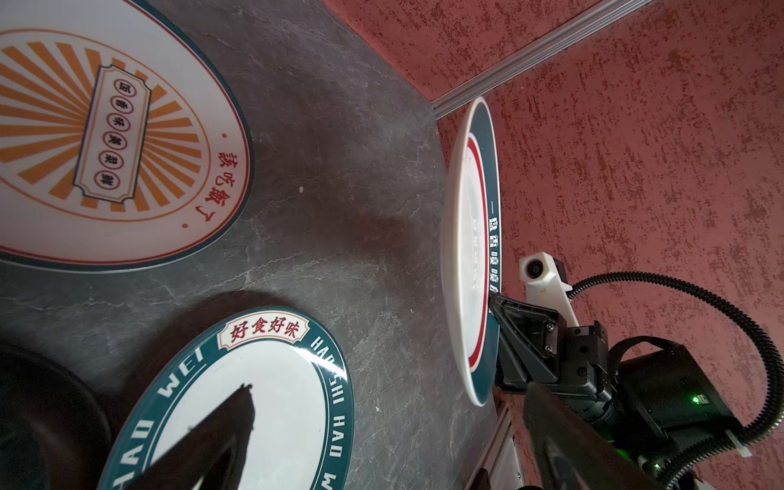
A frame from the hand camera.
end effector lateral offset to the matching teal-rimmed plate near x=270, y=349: Left 94 mm.
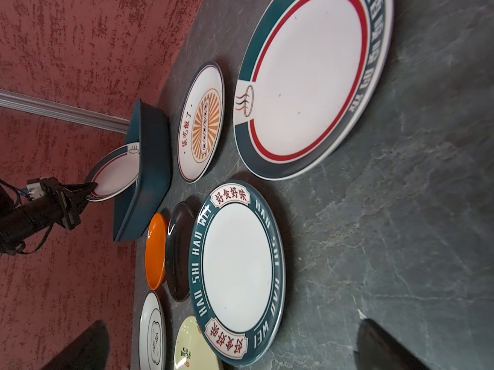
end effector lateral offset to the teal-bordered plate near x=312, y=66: Right 78 mm.
